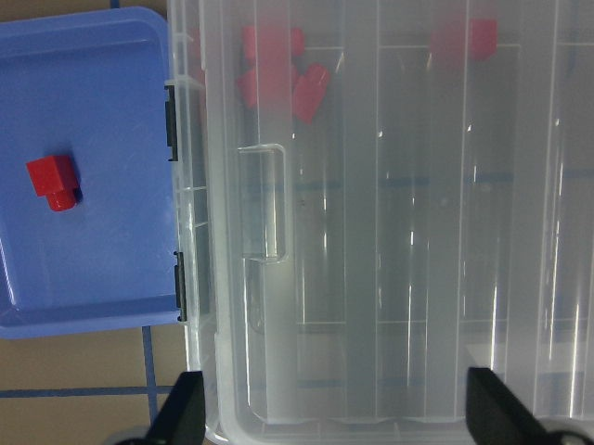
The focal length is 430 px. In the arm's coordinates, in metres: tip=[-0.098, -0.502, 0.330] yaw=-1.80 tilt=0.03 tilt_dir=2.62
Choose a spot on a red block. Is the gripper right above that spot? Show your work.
Red block: pixel (52, 175)
Where the gripper would land: (313, 235)
Offset right in the picture ≈ -0.275 m
Offset up in the picture ≈ 0.069 m
Picture right, in the arm's axes = (cos(yaw), sin(yaw)) = (cos(-1.80), sin(-1.80)) = (-0.227, -0.974)
Picture up, in the arm's axes = (-sin(yaw), cos(yaw)) = (0.974, -0.227)
Move = offset right × picture right + offset up × picture up = -0.275 × (-0.227, -0.974) + 0.069 × (0.974, -0.227) = (0.130, 0.252) m
Target = tip + move = (-0.098, -0.502) + (0.130, 0.252) = (0.032, -0.250) m
Distance to move = √(0.130² + 0.252²) = 0.284 m
Lined up (within 0.02 m)? 0.284 ≥ 0.02, so no
